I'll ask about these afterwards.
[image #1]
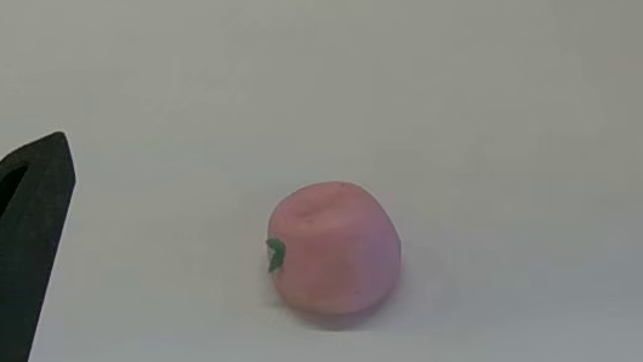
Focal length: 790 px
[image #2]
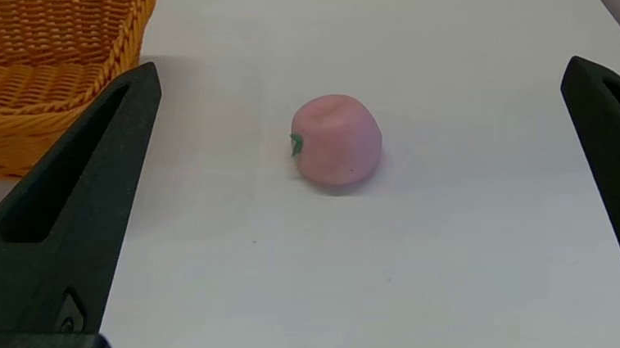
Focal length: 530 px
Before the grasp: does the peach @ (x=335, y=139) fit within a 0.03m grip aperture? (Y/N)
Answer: N
